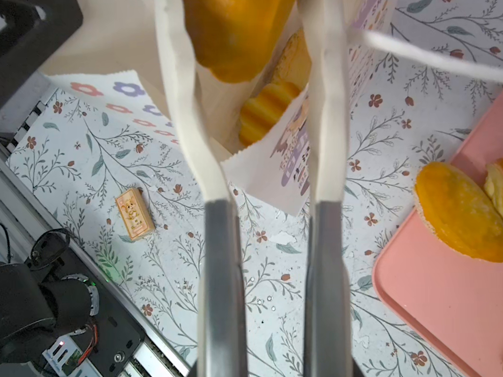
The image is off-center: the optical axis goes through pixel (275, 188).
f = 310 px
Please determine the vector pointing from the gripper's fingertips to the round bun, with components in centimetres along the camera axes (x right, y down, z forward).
(17.5, -2.4, 20.3)

